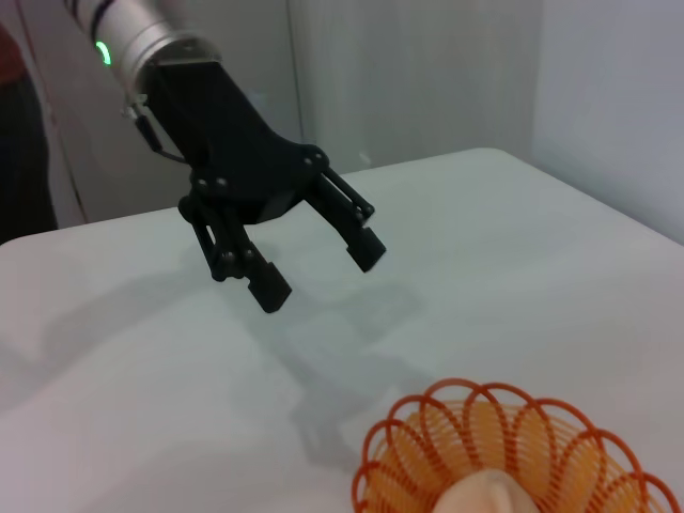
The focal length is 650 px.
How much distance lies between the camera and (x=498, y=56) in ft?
2.801

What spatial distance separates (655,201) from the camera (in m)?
0.666

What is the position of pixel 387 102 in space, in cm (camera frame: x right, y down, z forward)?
(7.2, -29.3, 121.5)

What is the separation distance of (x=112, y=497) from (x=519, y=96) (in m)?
0.671

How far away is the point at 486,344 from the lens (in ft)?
1.636

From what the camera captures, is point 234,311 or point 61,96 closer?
point 234,311

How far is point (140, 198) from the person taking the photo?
188.5 centimetres

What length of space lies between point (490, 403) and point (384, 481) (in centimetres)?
7.7

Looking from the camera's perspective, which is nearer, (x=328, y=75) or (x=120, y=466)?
(x=120, y=466)

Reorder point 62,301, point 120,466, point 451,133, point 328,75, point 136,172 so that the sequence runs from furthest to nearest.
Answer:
point 136,172 → point 328,75 → point 451,133 → point 62,301 → point 120,466

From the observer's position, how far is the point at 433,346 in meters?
0.498

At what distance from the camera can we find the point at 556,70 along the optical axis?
2.485 ft

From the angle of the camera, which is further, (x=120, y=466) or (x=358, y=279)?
(x=358, y=279)

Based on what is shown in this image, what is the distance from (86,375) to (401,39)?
814 millimetres

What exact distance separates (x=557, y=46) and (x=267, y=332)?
0.484m

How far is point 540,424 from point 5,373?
0.383 metres

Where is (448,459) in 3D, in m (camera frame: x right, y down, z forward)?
(0.055, 0.110, 0.358)

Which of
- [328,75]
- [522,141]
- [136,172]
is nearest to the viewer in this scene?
[522,141]

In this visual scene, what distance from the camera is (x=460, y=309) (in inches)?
21.25

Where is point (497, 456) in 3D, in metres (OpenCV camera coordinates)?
(0.082, 0.109, 0.359)

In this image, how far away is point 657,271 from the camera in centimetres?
58.2

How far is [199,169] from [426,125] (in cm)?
80.7

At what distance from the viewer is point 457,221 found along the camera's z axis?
67.7 cm
